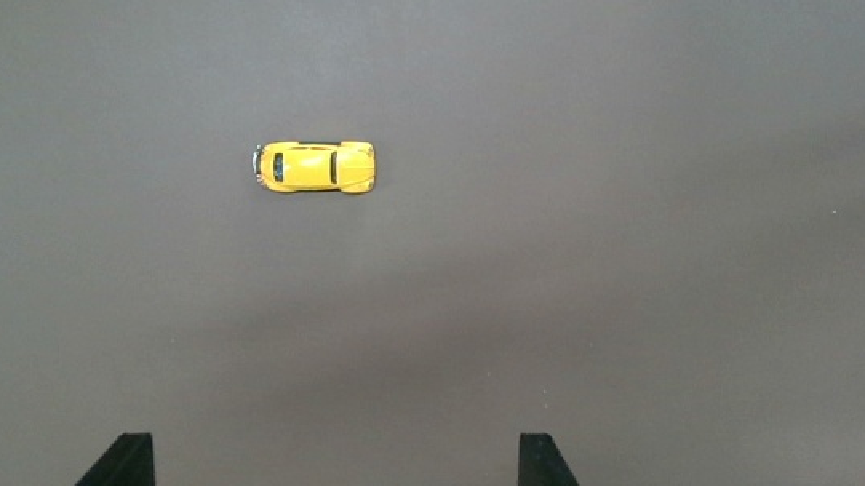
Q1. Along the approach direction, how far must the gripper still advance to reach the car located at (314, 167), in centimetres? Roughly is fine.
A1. Around 41 centimetres forward.

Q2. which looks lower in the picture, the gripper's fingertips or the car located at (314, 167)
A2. The gripper's fingertips are lower in the picture.

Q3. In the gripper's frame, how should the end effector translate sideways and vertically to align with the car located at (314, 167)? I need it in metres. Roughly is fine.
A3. The sideways and vertical offset from the gripper's axis to the car located at (314, 167) is 0.05 metres left and 0.07 metres up.

